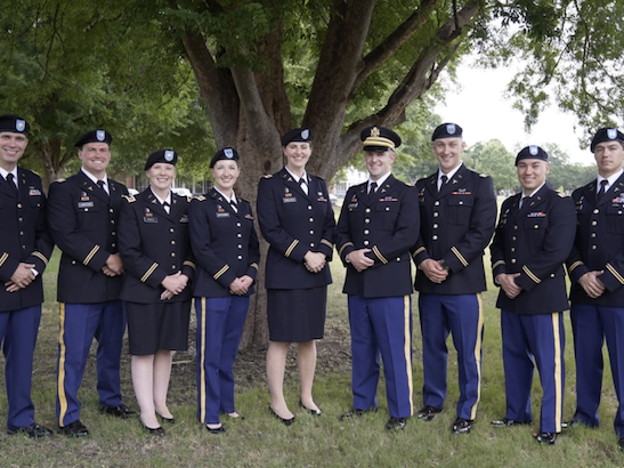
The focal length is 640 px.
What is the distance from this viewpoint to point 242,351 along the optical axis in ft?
23.9

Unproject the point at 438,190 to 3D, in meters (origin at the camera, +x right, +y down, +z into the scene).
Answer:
(1.01, -0.35, 5.07)

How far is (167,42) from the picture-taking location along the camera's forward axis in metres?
4.91

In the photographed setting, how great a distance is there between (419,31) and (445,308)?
12.9ft

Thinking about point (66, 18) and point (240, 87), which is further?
point (66, 18)

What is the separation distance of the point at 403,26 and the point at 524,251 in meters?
3.28

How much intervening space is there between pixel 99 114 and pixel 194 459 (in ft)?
48.8

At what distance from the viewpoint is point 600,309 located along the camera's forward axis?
15.0ft

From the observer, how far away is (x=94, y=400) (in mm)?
5696

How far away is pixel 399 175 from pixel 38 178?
166ft

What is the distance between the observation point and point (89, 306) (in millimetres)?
4910

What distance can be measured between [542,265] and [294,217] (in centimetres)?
190

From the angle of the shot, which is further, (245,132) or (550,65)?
(550,65)

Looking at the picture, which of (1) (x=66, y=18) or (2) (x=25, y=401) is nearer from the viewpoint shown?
(2) (x=25, y=401)

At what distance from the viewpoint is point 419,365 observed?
6.91 metres

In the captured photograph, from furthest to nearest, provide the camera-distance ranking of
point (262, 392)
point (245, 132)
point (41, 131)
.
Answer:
1. point (41, 131)
2. point (245, 132)
3. point (262, 392)

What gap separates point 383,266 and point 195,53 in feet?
10.8

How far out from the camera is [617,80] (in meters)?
8.37

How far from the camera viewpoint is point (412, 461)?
14.0ft

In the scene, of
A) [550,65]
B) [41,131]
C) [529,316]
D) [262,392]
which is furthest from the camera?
[41,131]

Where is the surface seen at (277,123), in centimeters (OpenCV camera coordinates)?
(-38, -124, 726)

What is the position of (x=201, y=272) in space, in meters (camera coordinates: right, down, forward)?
(-0.84, 0.29, 4.92)

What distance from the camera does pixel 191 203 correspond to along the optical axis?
4907 millimetres
